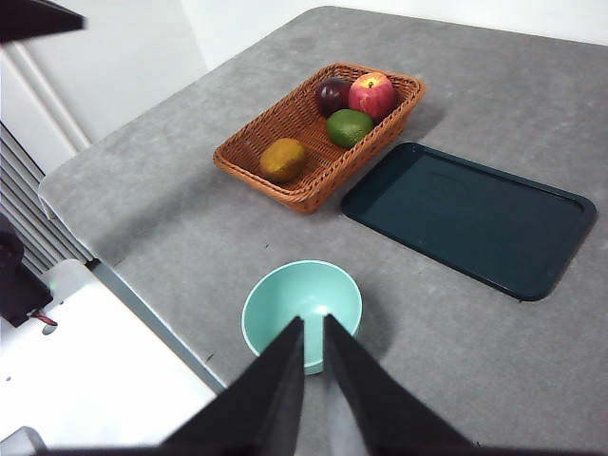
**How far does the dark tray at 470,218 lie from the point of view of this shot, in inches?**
Around 20.3 inches

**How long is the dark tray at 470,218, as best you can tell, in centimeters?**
Around 26.9 centimeters

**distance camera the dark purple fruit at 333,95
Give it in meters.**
Around 0.649 meters

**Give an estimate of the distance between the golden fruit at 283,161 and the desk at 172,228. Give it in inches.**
Around 7.4 inches

